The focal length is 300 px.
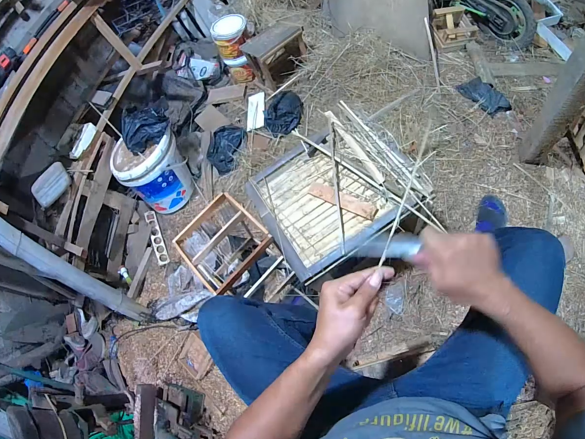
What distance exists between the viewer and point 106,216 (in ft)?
4.40

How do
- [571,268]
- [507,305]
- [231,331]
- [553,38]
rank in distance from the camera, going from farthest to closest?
[553,38]
[571,268]
[231,331]
[507,305]

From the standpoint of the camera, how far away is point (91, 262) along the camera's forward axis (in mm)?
1360

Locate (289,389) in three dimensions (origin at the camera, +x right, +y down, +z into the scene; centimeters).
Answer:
(-1.1, 22.2, 35.0)

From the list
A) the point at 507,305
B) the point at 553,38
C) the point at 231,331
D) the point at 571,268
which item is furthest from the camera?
the point at 553,38

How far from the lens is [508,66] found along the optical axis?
1.09m

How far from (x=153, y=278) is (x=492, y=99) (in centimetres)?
169.4

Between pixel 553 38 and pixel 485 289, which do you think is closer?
pixel 485 289

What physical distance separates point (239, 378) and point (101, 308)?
44.85 inches

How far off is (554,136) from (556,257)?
1.813 feet

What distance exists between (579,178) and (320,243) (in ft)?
3.50

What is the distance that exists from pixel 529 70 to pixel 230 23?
1543mm

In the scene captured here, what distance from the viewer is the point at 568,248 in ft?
2.41

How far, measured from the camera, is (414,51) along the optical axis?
1247 millimetres

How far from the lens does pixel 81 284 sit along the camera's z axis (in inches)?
35.01

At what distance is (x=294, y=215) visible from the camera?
0.78 m

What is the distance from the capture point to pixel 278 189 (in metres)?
0.82

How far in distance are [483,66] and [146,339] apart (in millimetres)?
1894

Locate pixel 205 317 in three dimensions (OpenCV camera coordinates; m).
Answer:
(-0.184, 0.201, 0.583)

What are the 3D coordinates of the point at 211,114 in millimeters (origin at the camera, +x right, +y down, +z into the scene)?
(-437, -539, 1475)

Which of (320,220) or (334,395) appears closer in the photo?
(334,395)

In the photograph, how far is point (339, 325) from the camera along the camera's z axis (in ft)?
1.12

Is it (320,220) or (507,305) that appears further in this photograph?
(320,220)
